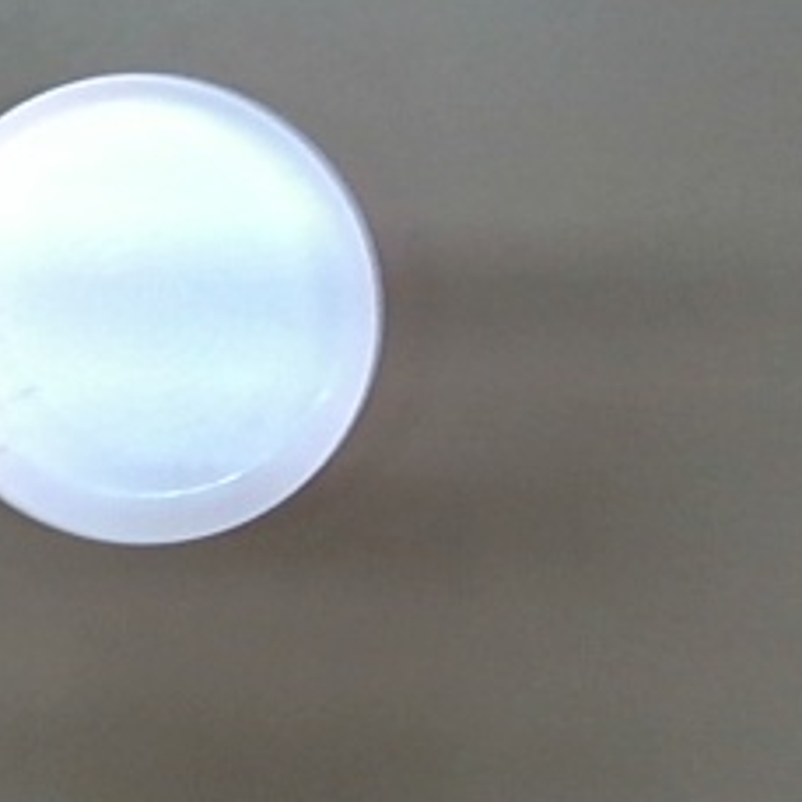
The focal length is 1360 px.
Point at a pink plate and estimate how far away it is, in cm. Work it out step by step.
Location: (141, 306)
Opposite edges: (141, 75), (141, 544)
Span in pixels = 544 - 75 = 469 px
Physical span ~ 18.6 cm
Distance from the camera = focal length * physical span / span in pixels = 1360 * 18.6 / 469 = 53.9 cm
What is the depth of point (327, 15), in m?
0.512
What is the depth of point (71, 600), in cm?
57.4
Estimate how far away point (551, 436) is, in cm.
54.5
